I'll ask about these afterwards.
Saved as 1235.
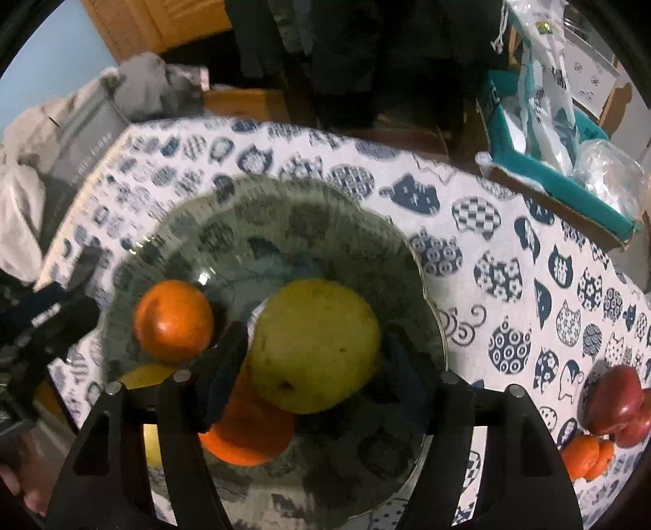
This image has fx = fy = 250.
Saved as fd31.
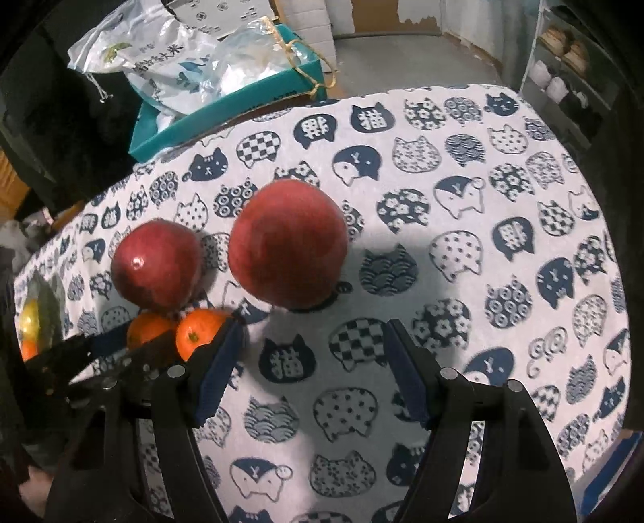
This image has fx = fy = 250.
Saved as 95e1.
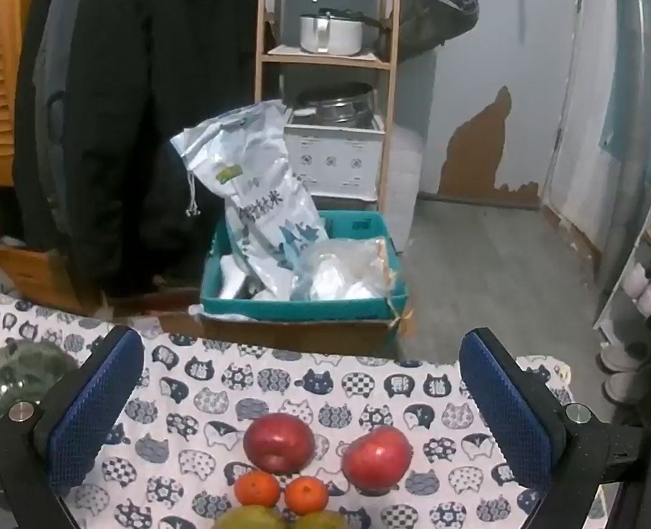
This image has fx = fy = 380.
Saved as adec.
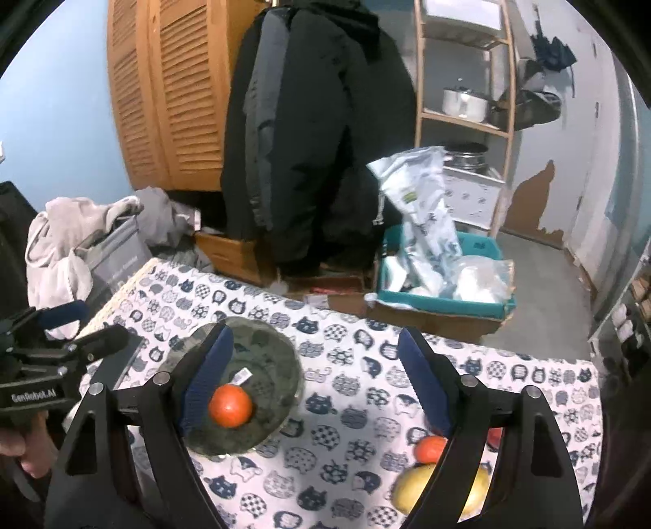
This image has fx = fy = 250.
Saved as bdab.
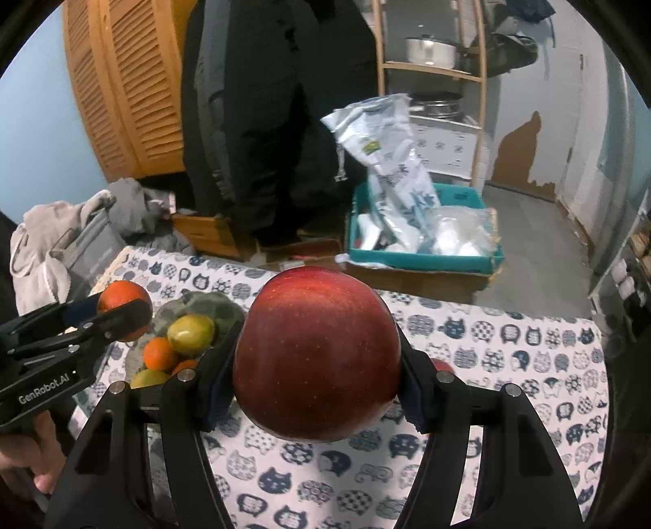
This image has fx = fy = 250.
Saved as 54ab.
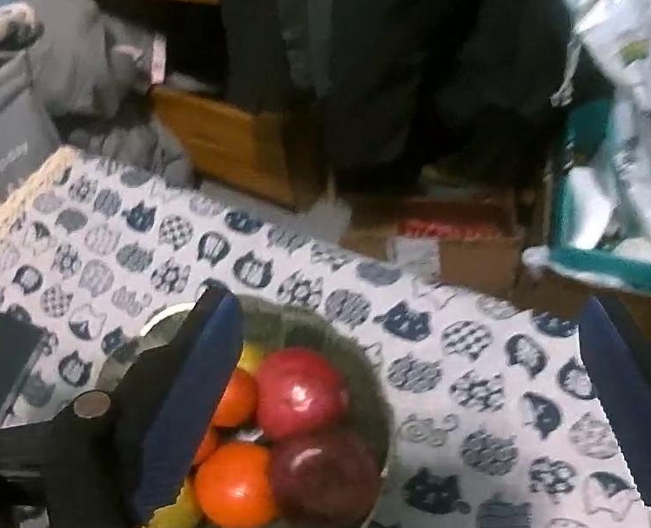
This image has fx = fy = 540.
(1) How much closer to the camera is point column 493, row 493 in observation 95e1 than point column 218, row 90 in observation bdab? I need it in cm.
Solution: 8.7 centimeters.
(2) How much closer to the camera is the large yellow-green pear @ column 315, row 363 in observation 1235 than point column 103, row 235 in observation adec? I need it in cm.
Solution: 48.4 centimeters.
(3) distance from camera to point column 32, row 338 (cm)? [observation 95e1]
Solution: Approximately 45.3 centimeters.
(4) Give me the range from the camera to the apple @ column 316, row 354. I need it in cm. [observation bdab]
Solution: Approximately 7.4 centimeters.
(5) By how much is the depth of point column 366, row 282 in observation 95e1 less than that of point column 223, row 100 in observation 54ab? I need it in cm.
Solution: 27.5 centimeters.
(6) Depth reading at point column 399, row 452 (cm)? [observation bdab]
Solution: Approximately 23.0 centimeters.
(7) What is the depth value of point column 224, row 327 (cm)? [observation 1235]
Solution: Approximately 18.2 centimeters.
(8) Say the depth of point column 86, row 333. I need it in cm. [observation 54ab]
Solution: Approximately 48.7 centimeters.
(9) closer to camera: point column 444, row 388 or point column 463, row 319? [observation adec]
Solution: Point column 444, row 388.
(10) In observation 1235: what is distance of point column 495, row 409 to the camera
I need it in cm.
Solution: Approximately 5.9 centimeters.
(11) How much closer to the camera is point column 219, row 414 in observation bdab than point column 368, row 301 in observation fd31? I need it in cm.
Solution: 8.6 centimeters.
